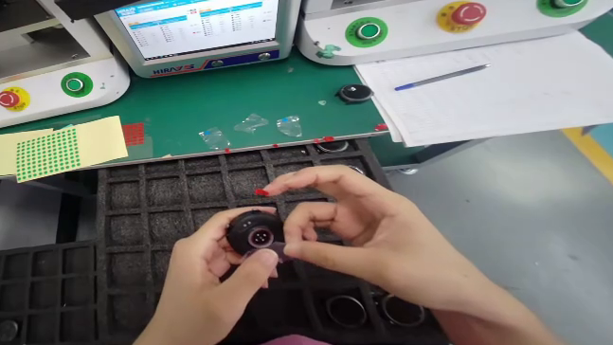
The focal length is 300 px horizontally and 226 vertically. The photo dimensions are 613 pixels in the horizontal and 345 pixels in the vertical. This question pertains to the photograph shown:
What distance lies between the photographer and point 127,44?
36.8 centimetres

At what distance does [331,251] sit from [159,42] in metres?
0.418

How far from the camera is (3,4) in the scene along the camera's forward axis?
1.012ft

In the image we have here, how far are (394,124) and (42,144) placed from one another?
580mm

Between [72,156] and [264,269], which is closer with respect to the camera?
[264,269]

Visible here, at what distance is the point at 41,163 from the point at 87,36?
11.78 inches

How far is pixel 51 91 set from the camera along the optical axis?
390 millimetres

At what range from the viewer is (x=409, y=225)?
8.96 inches

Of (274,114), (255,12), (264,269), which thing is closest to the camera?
(264,269)

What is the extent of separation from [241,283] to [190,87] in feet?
1.406

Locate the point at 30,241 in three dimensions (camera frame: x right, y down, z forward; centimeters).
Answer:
(-74.2, 28.9, 70.9)

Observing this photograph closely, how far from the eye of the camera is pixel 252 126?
1.579 ft

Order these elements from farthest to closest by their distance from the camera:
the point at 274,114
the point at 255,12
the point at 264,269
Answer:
the point at 274,114
the point at 255,12
the point at 264,269

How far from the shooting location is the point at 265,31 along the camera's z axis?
433 millimetres

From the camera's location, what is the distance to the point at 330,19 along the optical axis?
1.543 ft

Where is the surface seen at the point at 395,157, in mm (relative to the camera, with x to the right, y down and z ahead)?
(242, -69, 1097)

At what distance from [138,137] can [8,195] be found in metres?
0.543

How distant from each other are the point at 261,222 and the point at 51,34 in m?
0.568

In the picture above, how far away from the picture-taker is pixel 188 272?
210 millimetres

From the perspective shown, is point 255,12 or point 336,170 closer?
point 336,170

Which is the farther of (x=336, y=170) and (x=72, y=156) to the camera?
(x=72, y=156)

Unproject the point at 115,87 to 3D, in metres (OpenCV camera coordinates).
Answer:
(-0.311, -0.188, 0.434)

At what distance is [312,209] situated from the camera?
256 mm
